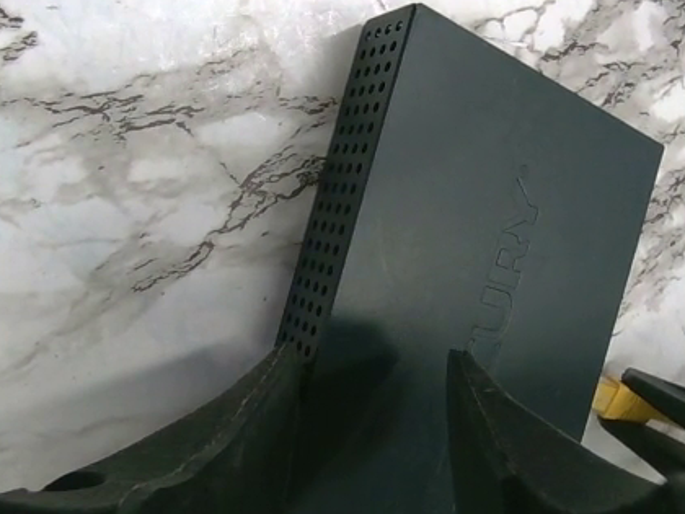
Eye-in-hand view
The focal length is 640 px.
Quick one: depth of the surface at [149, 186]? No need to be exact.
About 15 cm.
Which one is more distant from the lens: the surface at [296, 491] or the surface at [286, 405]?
The surface at [296, 491].
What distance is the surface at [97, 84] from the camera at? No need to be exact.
About 15 cm.
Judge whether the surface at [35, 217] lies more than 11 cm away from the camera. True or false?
True.
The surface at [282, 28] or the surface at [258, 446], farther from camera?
The surface at [282, 28].
